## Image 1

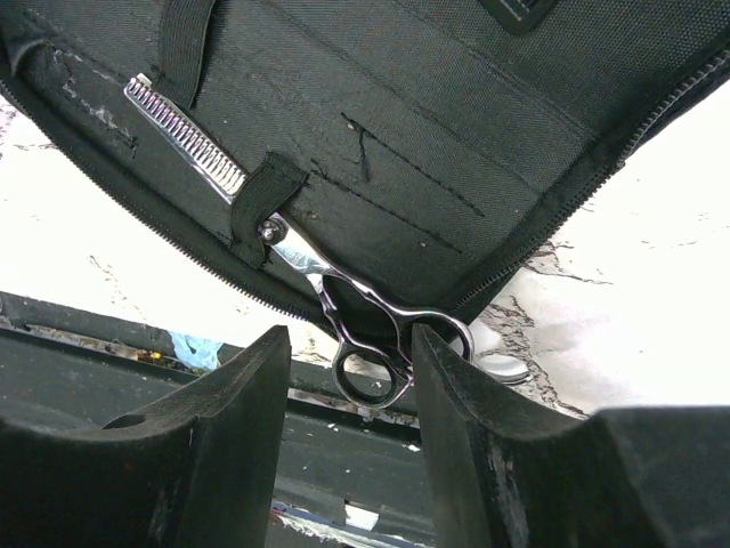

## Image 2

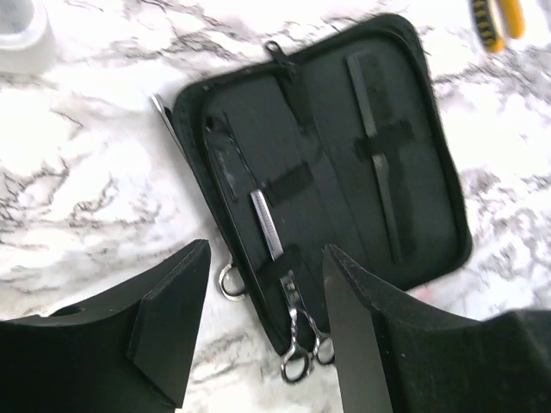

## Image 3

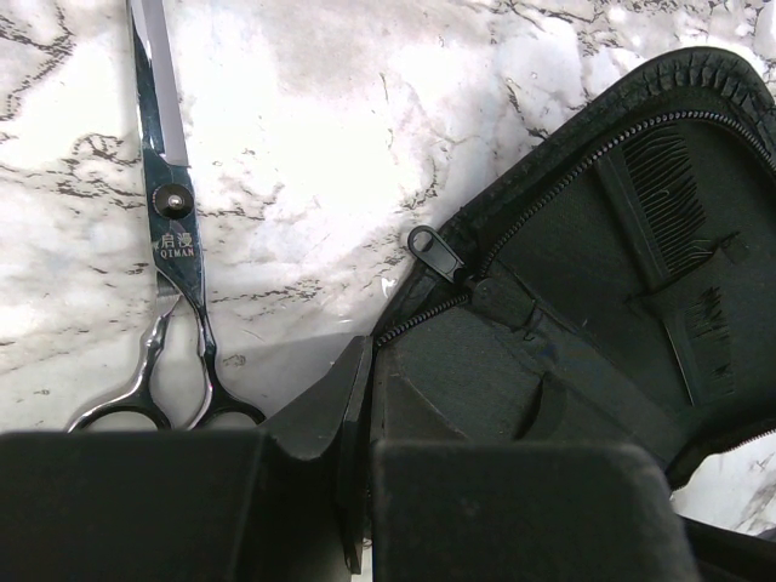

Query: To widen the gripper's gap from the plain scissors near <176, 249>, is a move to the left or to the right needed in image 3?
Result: right
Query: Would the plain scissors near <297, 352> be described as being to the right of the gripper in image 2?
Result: yes
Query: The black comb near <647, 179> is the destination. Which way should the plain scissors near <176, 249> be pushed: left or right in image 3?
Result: right
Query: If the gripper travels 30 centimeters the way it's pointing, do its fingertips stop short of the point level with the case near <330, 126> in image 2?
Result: no
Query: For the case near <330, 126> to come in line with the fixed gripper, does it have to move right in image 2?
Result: no
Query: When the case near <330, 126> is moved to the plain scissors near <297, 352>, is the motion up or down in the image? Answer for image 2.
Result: down
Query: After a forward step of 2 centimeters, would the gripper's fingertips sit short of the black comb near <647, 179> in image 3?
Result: yes
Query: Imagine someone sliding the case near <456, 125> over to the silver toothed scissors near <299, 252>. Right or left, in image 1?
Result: left
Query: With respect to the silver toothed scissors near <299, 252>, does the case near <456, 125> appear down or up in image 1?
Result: up
